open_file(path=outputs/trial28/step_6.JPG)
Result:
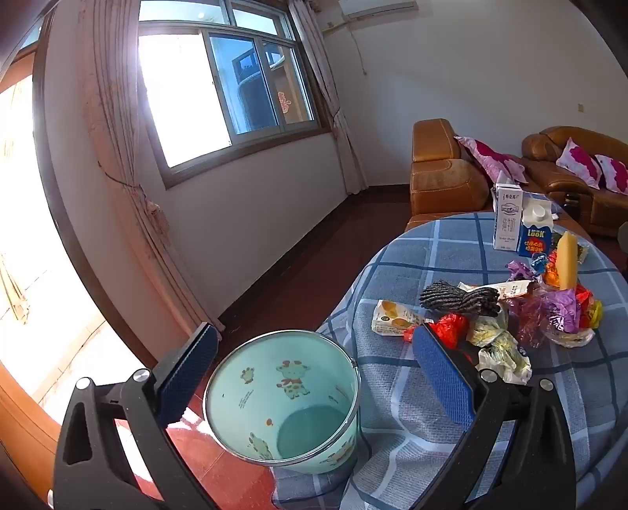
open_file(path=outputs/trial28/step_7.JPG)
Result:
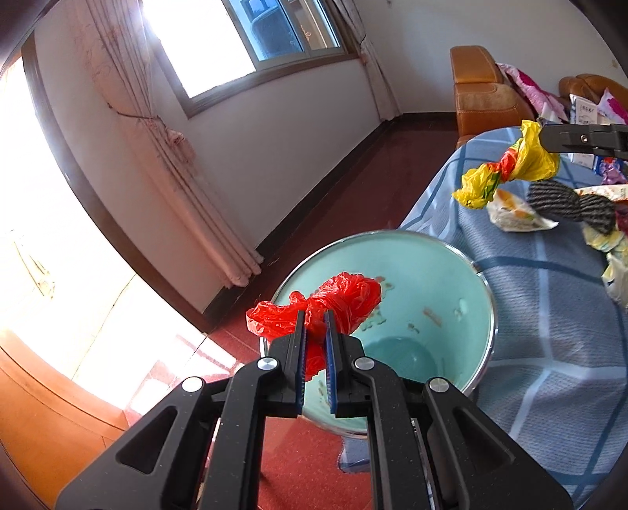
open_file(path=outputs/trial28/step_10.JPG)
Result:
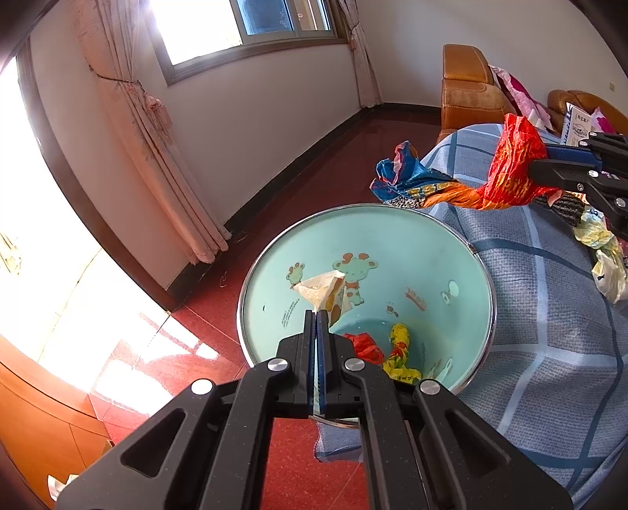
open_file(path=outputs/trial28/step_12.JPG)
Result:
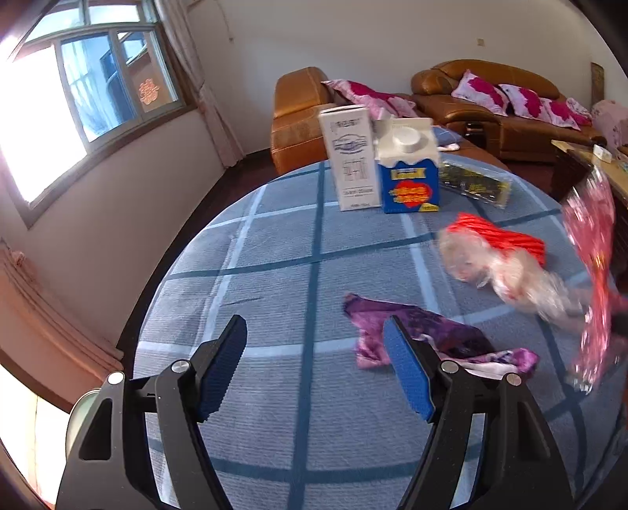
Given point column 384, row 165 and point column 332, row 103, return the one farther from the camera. point column 332, row 103
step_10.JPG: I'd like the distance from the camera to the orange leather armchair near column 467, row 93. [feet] 2.5 ft
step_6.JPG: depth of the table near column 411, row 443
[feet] 0.6 ft
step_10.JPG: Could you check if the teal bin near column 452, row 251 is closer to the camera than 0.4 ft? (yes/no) no
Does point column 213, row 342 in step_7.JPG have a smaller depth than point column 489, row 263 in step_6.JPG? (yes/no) no
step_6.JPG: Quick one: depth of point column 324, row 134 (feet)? 7.1 ft
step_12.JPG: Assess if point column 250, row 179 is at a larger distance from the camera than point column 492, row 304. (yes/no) yes
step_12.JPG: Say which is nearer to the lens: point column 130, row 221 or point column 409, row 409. point column 409, row 409
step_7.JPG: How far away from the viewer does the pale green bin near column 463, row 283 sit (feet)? 0.7 ft
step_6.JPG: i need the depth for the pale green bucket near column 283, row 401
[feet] 1.4 ft
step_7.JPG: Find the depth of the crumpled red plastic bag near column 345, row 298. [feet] 0.5 ft
